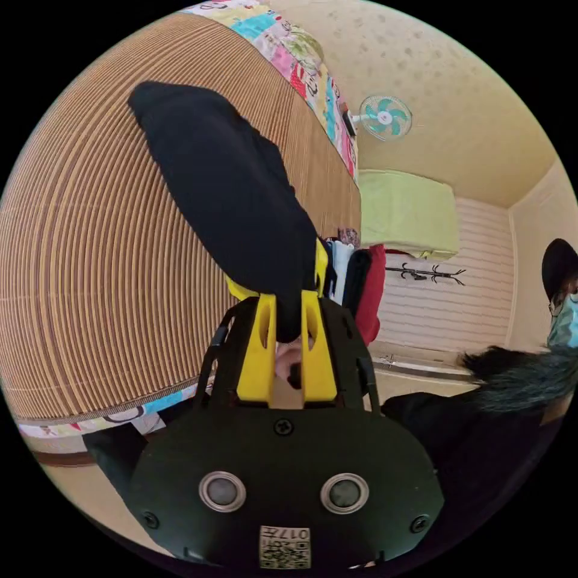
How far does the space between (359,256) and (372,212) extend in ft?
5.152

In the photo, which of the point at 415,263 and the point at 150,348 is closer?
the point at 150,348

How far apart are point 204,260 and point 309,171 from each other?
457 mm

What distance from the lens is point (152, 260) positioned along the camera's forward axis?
0.164 m

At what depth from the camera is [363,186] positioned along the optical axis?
166.2 cm

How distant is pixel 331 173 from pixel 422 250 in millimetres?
1753

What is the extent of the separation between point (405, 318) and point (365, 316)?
1836 mm

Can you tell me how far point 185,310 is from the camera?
214mm

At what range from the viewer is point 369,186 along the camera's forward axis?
1642 millimetres

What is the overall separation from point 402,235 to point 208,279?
2.074 m

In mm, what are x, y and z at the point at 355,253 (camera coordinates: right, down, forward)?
(221, -140, 550)

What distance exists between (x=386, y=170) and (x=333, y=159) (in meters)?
1.565

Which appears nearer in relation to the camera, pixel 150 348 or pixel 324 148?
pixel 150 348

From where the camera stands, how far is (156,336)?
179mm

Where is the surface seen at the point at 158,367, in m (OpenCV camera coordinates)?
(-0.185, 0.102, 0.180)

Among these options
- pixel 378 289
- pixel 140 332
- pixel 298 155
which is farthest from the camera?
pixel 378 289

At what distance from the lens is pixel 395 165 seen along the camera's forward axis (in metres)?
1.397

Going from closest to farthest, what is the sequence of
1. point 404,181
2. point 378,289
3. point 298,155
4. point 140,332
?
point 140,332 → point 298,155 → point 378,289 → point 404,181

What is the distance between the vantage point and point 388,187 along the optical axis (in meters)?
1.563

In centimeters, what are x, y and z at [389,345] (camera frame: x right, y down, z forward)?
(133.3, 69.5, 200.9)

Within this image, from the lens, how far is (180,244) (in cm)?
19.2

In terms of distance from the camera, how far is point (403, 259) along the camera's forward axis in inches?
73.29
